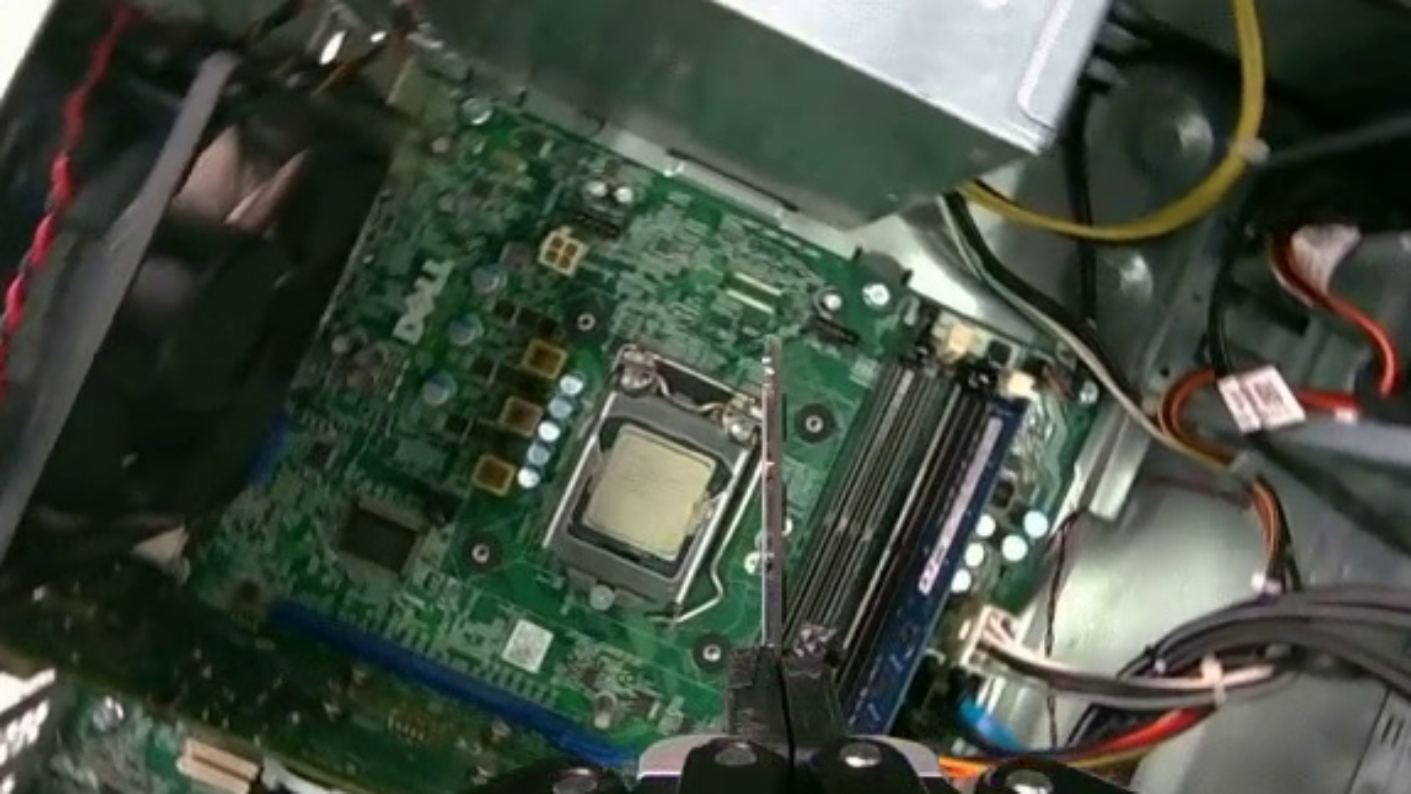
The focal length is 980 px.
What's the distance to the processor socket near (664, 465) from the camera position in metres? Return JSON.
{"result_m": 0.287}
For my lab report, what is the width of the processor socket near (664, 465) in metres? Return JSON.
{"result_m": 0.048}
